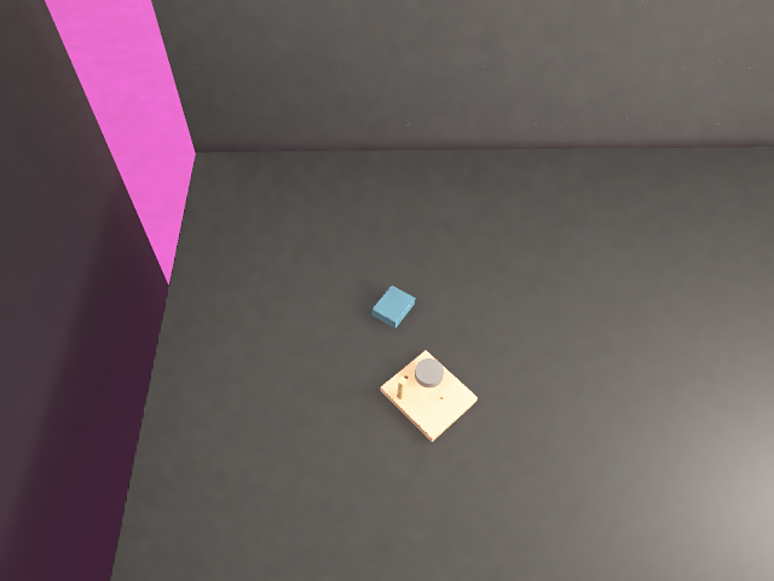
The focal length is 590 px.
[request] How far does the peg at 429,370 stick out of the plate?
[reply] 12 millimetres
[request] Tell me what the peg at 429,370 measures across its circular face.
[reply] 38 millimetres
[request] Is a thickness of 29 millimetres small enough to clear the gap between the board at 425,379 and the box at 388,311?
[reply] Yes
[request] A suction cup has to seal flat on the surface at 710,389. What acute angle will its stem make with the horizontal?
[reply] 90 degrees
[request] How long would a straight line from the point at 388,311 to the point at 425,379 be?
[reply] 117 millimetres
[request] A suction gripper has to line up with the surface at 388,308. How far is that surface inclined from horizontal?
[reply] 0 degrees
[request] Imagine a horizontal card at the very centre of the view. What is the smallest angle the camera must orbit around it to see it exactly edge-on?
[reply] 54 degrees
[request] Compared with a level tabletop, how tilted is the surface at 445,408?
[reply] 0 degrees
